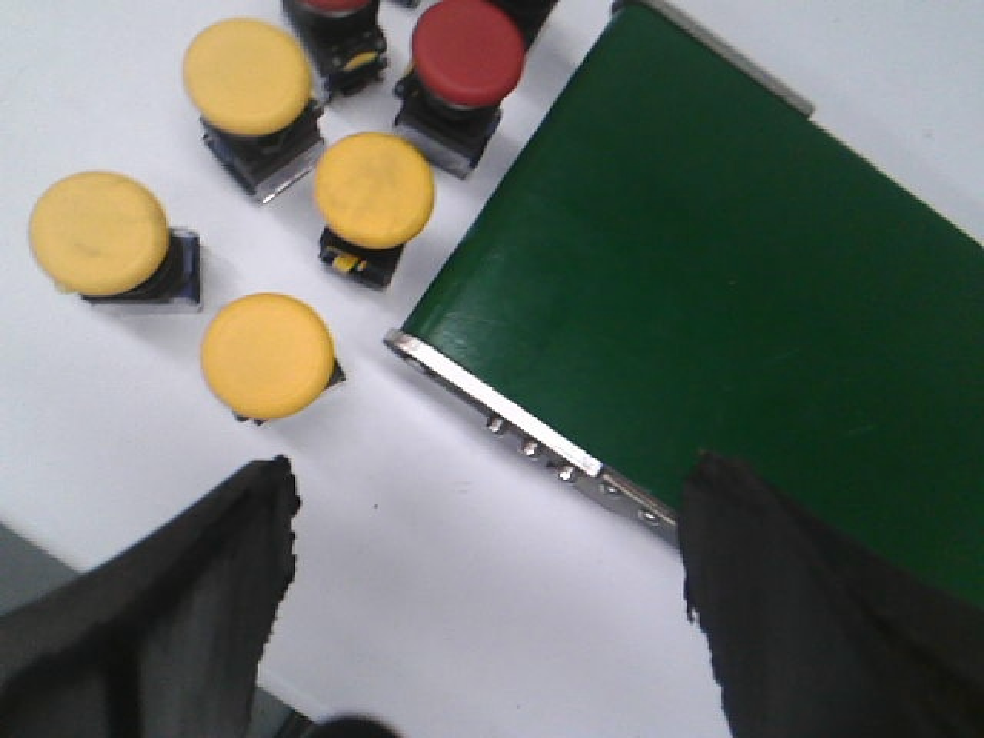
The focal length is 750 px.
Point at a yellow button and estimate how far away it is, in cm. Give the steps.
Location: (374, 180)
Edges: (315, 190), (432, 190)
Apparent size = 432 - 315 = 117 px
Real size ~ 3.6 cm
Distance from the camera = focal length * real size / apparent size = 750 * 3.6 / 117 = 23.1 cm
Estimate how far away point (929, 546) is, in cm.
26.2
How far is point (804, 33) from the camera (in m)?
0.361
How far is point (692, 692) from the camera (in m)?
0.311
